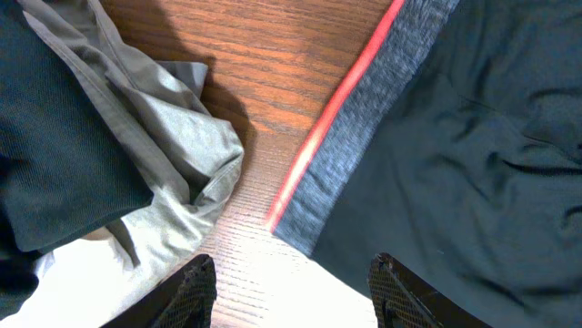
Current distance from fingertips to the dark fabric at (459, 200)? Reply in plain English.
The distance from the fingertips to the dark fabric at (459, 200) is 208 mm.

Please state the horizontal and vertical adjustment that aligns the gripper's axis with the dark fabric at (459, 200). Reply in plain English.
To center the dark fabric at (459, 200) on the tool axis, the gripper moves 141 mm right and 64 mm down.

